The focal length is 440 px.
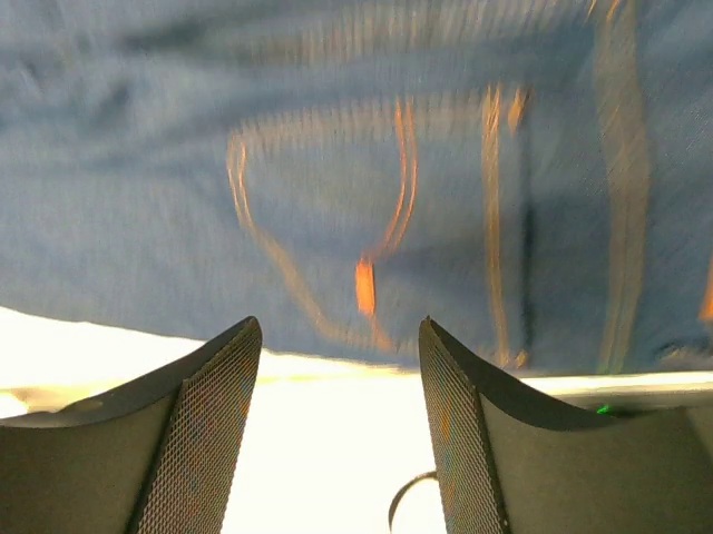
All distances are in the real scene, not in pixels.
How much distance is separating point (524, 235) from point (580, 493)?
0.171m

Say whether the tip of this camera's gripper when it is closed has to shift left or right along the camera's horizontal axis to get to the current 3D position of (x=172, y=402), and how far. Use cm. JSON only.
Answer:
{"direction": "left", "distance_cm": 2.7}

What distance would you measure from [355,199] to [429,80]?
6.9 cm

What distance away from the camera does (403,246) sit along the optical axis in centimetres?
23.2

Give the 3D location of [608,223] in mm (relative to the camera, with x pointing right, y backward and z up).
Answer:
(110, -189, 22)

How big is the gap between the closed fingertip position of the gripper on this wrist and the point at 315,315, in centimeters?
14.0

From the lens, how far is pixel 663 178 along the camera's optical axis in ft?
0.562

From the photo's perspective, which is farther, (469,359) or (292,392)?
(292,392)

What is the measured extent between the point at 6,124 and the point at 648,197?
36.5 cm

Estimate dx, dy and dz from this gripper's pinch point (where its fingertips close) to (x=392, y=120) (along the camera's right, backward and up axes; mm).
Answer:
(22, -45, 85)

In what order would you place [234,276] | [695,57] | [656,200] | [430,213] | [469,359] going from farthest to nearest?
1. [234,276]
2. [430,213]
3. [656,200]
4. [695,57]
5. [469,359]

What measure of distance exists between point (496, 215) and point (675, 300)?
0.298ft

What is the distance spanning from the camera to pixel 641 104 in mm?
160

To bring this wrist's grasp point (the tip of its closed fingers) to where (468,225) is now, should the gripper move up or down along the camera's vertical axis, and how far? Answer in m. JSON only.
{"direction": "up", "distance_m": 0.040}

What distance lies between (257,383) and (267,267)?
126mm

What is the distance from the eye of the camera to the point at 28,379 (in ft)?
1.761

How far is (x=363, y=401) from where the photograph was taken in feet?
1.049

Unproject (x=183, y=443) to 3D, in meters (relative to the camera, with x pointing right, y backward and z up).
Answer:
(-0.033, -0.083, -0.033)

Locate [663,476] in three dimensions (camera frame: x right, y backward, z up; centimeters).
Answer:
(2.5, -3.6, -1.7)

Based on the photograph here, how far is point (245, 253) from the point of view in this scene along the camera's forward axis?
27.5cm

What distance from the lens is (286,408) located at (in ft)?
1.189

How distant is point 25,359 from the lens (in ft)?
1.643

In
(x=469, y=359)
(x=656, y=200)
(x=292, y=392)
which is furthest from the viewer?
(x=292, y=392)

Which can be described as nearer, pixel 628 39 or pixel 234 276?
pixel 628 39

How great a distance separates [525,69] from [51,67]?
0.247 metres

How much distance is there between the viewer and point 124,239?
1.009 ft

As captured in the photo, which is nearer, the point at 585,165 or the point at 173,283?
the point at 585,165
